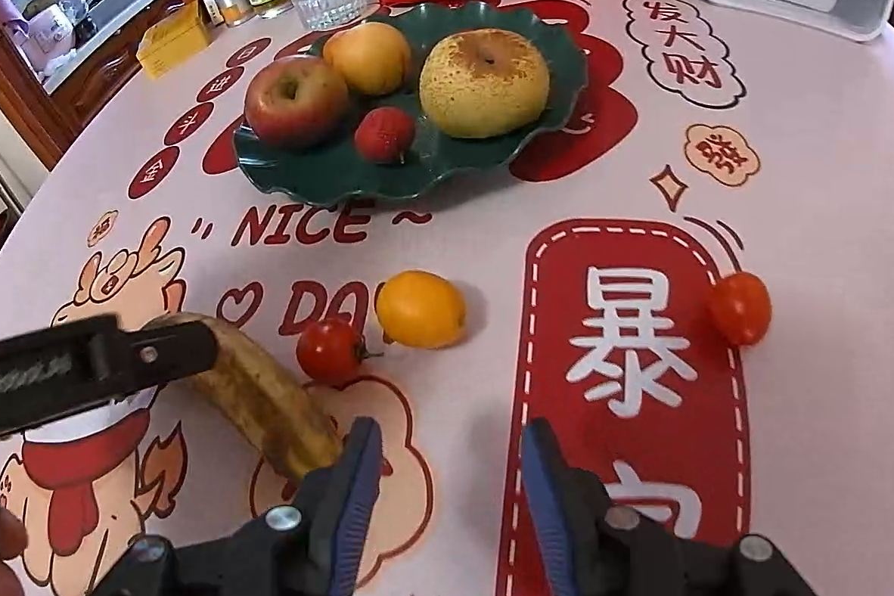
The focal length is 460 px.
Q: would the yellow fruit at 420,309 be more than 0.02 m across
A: yep
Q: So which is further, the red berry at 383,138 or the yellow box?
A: yellow box
